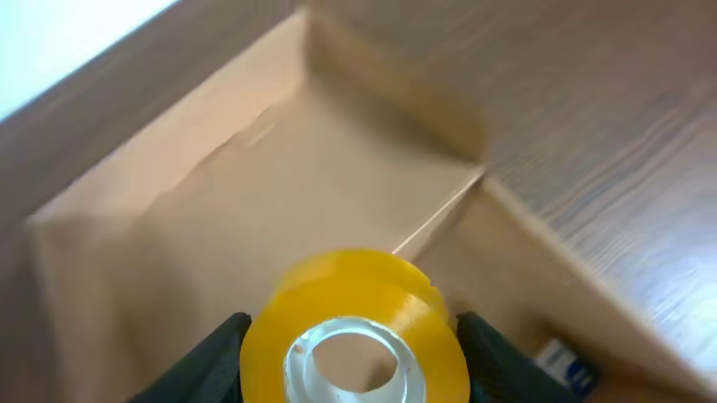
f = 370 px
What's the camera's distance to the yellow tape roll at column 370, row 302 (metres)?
Its depth is about 0.080 m.

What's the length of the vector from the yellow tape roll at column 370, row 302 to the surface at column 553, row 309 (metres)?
approx 0.222 m

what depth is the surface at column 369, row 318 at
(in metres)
0.079 m or so.

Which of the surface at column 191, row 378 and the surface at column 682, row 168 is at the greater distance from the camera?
The more distant is the surface at column 682, row 168.

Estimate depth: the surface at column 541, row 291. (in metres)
I'd estimate 0.254 m.

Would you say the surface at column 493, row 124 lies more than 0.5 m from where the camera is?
No

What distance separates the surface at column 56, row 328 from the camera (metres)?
That's 0.283 m.

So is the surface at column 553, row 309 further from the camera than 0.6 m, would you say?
No

